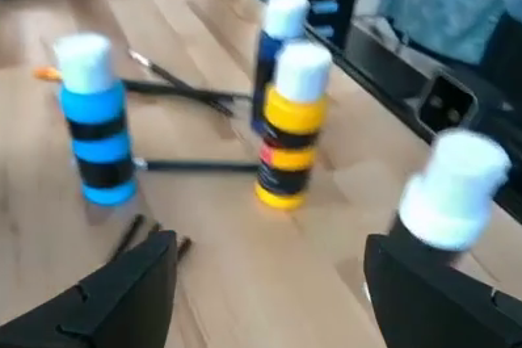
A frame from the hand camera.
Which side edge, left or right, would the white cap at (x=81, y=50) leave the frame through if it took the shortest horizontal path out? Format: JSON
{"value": "left"}

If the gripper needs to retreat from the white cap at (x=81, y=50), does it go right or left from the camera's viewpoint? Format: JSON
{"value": "right"}

